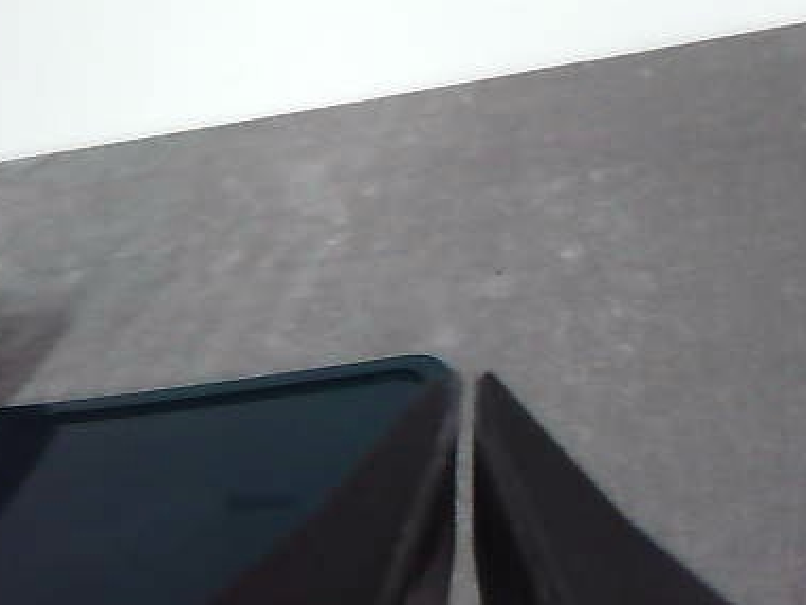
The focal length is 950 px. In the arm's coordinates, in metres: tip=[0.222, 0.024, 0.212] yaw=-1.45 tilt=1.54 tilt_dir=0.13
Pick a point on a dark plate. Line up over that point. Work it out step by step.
Dark plate: at (123, 521)
Spot straight below the gripper: below the image
Gap right in the image ≈ -0.197 m
Gap up in the image ≈ 0.214 m
Image right, in the arm's axes = (cos(yaw), sin(yaw)) = (cos(-1.45), sin(-1.45)) = (0.121, -0.993)
Image up, in the arm's axes = (-sin(yaw), cos(yaw)) = (0.993, 0.121)
Move = gap right × image right + gap up × image up = -0.197 × (0.121, -0.993) + 0.214 × (0.993, 0.121) = (0.189, 0.222) m
Goal = tip + move = (0.222, 0.024) + (0.189, 0.222) = (0.411, 0.246) m
Distance to move = √(0.189² + 0.222²) = 0.292 m
Lined up already (within 0.02 m)? 0.292 ≥ 0.02, so no
